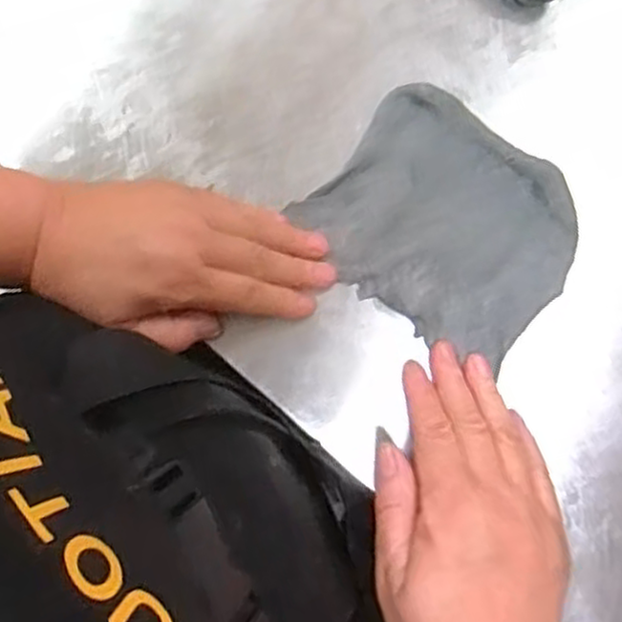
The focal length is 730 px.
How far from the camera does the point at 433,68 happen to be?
414 mm

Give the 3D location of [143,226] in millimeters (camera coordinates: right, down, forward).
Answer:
(-83, -43, 362)

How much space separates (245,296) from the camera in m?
0.372

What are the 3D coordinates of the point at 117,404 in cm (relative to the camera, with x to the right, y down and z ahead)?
(-7.3, 3.3, 28.6)

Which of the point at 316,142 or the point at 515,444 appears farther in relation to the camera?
the point at 316,142

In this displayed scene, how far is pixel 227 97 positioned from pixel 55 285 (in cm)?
14.6

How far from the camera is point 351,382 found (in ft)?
1.312

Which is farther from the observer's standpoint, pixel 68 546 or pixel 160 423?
pixel 160 423

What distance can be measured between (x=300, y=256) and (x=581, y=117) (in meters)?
0.183

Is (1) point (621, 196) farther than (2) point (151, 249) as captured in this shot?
Yes

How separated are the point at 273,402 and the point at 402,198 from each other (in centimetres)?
12.8

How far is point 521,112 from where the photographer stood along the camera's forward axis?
416 millimetres

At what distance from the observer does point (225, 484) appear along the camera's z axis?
0.303 metres

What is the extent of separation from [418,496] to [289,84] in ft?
0.756

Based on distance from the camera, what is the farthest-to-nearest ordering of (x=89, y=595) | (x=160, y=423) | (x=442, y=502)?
(x=442, y=502), (x=160, y=423), (x=89, y=595)

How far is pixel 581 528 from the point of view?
390 millimetres

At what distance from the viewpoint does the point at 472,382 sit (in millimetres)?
384

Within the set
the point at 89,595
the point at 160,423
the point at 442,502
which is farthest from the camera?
the point at 442,502

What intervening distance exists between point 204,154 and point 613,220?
9.12 inches

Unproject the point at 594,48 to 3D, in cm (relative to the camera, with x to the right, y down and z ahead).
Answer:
(16.8, -15.5, 41.5)

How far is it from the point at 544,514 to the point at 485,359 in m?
0.077

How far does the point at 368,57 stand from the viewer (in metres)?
0.413

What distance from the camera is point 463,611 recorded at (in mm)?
332
